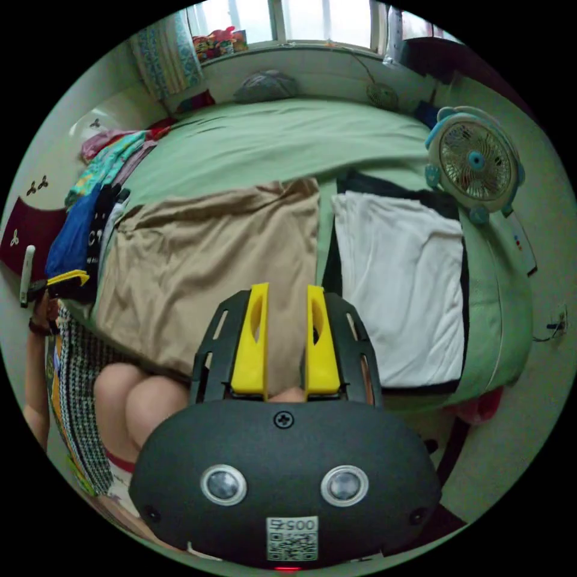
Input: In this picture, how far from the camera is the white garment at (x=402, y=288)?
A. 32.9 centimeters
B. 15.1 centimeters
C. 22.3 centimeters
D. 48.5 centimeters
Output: C
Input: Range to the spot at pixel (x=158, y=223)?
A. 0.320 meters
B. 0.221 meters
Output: A
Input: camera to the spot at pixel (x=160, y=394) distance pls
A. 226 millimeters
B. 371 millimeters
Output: A
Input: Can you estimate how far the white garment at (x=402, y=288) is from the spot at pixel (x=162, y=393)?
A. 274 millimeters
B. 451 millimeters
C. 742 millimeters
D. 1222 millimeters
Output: B
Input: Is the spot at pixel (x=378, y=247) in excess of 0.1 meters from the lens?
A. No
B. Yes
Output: B
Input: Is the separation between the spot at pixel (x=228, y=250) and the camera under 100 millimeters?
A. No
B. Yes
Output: A
